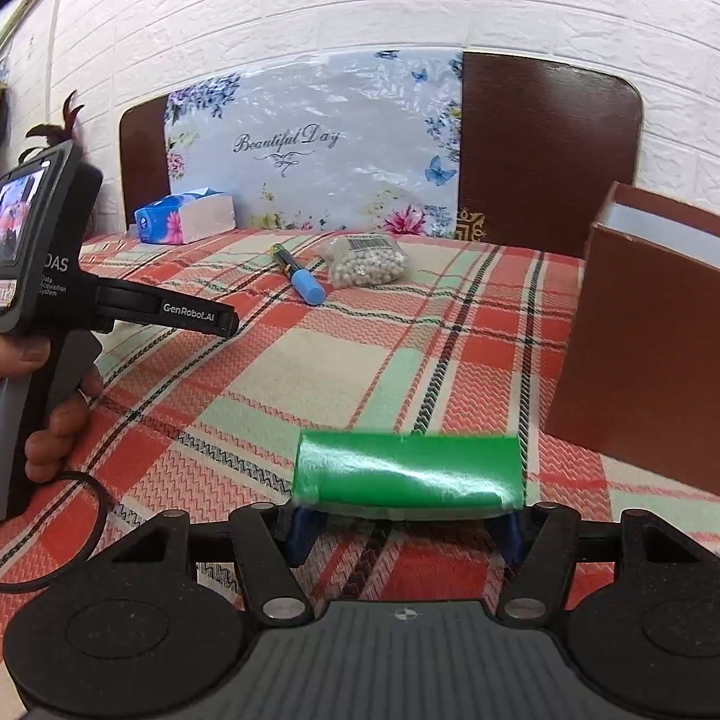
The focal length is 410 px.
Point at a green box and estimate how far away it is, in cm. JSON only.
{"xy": [408, 471], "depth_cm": 9.6}
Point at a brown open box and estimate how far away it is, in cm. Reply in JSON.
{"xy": [696, 355], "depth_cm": 13.5}
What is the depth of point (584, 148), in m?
0.38
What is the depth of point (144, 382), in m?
0.22
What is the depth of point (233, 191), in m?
0.53
